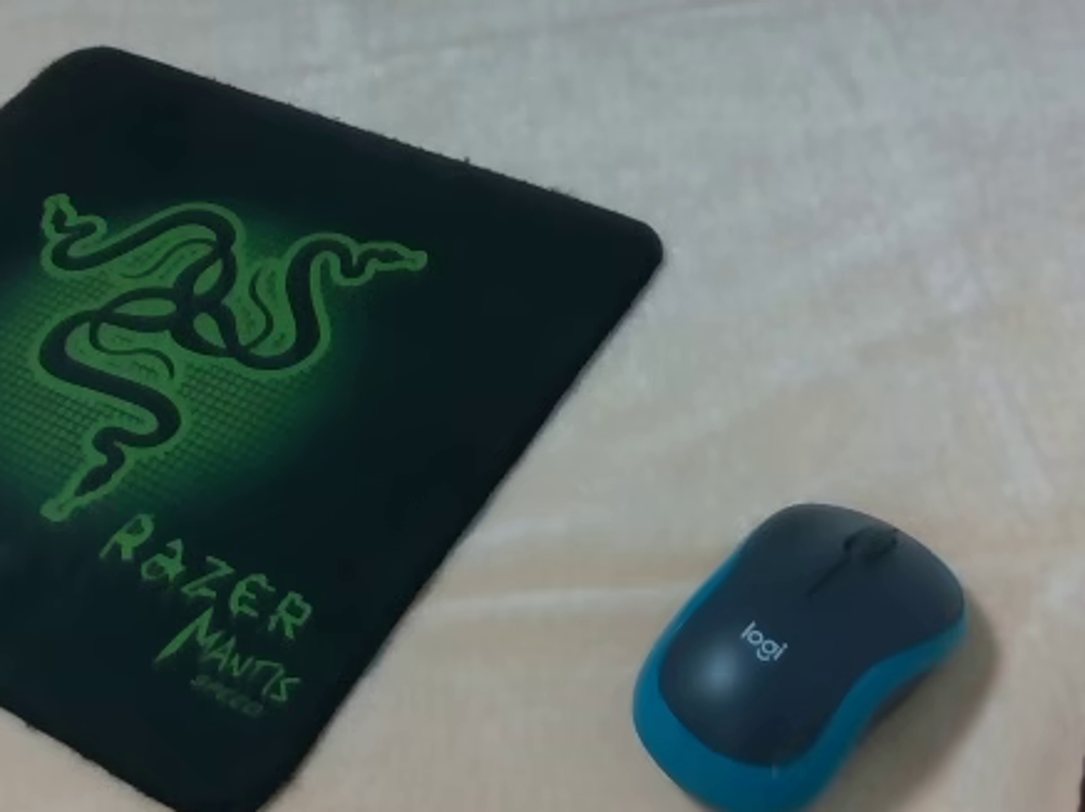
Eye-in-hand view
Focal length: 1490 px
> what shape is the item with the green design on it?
a rectangle with rounded corners
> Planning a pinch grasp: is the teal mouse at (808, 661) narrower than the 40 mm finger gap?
no
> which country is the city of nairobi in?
nairobi is in kenya.
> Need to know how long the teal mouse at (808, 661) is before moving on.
approx. 89 mm
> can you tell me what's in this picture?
a black razer mouse pad with a green snake logo and a dark logi mouse with teal sides are lying on a pale, cloth-like surface.
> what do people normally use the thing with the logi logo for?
it's used to move the cursor and click on things on a computer.
